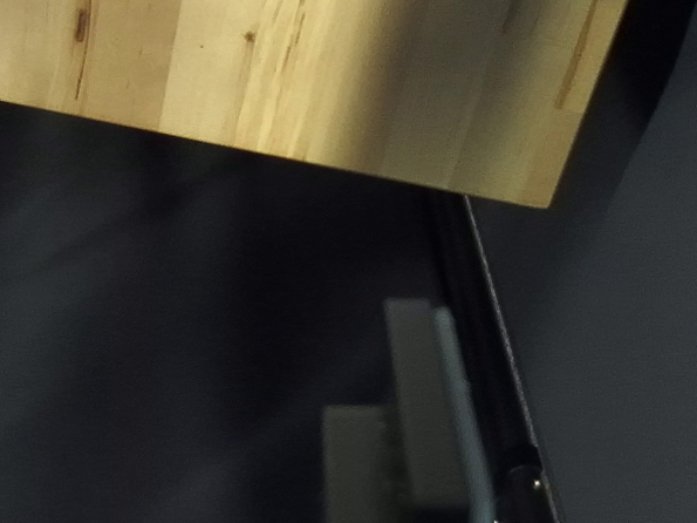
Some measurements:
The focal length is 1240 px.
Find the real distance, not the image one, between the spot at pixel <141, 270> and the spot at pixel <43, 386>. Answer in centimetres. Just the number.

12.6

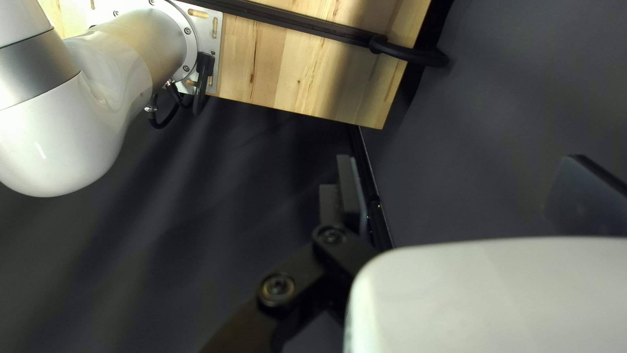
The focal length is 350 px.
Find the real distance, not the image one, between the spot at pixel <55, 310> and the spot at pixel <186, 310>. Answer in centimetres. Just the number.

18.2

